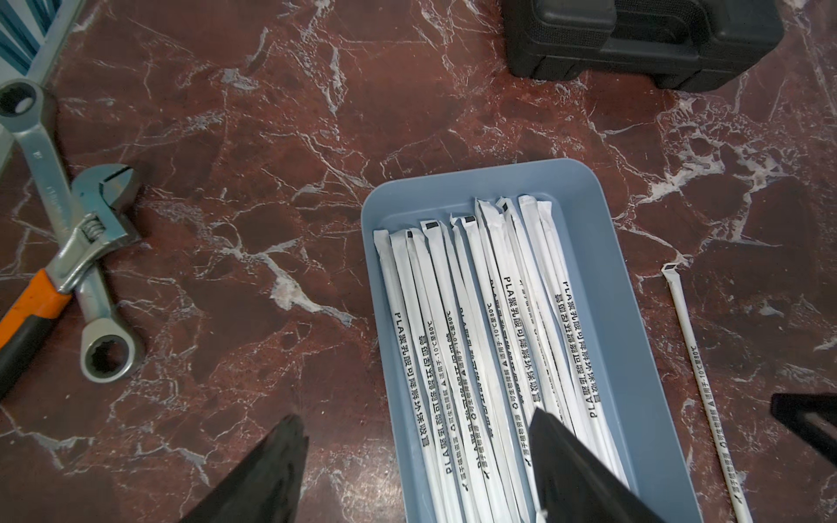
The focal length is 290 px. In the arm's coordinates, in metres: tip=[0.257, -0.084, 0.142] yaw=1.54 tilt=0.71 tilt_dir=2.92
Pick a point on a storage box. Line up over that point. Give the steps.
Storage box: at (607, 280)
Spot straight below the gripper: (393, 378)
Offset right in the image ≈ 0.166 m
Offset up in the image ≈ 0.064 m
Image right, in the arm's axes = (cos(yaw), sin(yaw)) = (cos(1.54), sin(1.54)) = (0.031, 1.000)
Image up, in the arm's axes = (-sin(yaw), cos(yaw)) = (-1.000, 0.031)
Move = offset right * image right + offset up * image up = 0.166 * (0.031, 1.000) + 0.064 * (-1.000, 0.031) = (-0.059, 0.168) m
Target = tip + move = (0.257, -0.084) + (-0.059, 0.168) = (0.198, 0.084) m
Distance to move = sqrt((-0.059)^2 + 0.168^2) = 0.178 m
Already lined up (within 0.02 m)? 0.178 >= 0.02, so no
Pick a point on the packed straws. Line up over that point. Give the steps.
Packed straws: at (475, 317)
Spot straight below the gripper: (393, 378)
Offset right in the image ≈ 0.064 m
Offset up in the image ≈ 0.038 m
Image right, in the arm's axes = (cos(yaw), sin(yaw)) = (cos(1.54), sin(1.54)) = (0.031, 1.000)
Image up, in the arm's axes = (-sin(yaw), cos(yaw)) = (-1.000, 0.031)
Move = offset right * image right + offset up * image up = 0.064 * (0.031, 1.000) + 0.038 * (-1.000, 0.031) = (-0.036, 0.065) m
Target = tip + move = (0.257, -0.084) + (-0.036, 0.065) = (0.221, -0.019) m
Distance to move = sqrt((-0.036)^2 + 0.065^2) = 0.074 m
Already lined up (within 0.02 m)? 0.074 >= 0.02, so no
